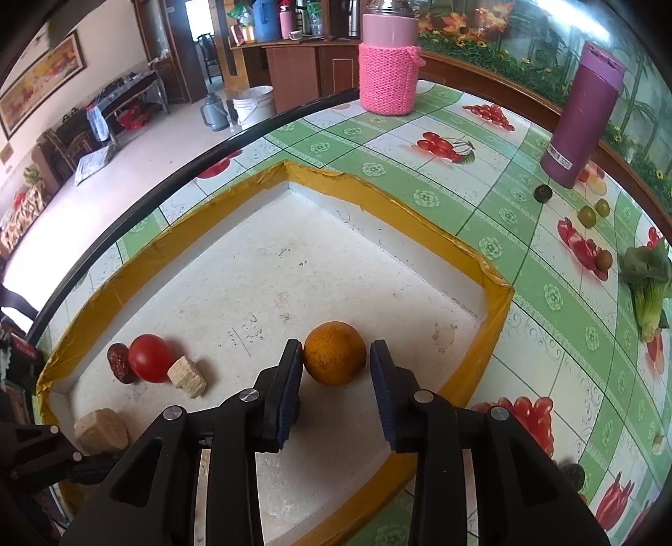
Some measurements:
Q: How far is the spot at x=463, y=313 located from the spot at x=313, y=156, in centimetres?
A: 19.9
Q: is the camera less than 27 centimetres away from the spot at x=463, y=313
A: Yes.
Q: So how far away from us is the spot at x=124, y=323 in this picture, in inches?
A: 5.8
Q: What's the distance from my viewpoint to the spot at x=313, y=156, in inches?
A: 9.3
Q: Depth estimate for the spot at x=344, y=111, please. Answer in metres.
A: 0.294
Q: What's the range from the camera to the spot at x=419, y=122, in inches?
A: 10.9
